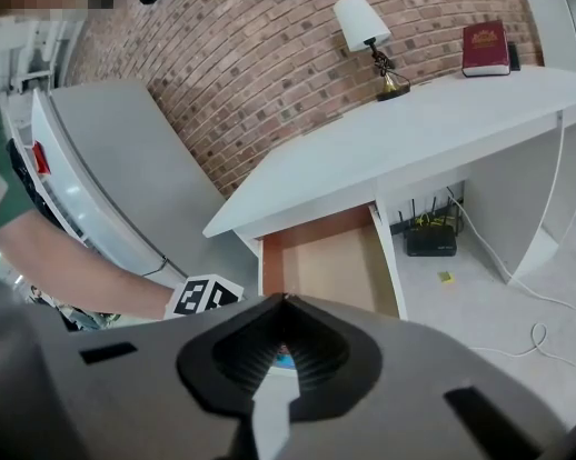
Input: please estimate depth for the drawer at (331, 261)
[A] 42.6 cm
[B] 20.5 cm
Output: [A] 42.6 cm
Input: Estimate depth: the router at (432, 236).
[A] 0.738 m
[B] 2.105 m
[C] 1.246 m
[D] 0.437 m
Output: [A] 0.738 m
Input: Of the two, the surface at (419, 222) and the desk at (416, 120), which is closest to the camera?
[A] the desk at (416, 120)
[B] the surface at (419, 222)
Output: [A] the desk at (416, 120)
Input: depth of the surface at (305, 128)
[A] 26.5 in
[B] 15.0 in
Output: [A] 26.5 in
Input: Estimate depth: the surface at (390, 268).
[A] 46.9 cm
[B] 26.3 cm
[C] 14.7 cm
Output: [B] 26.3 cm
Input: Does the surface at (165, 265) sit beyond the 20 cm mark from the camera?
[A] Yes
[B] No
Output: [A] Yes
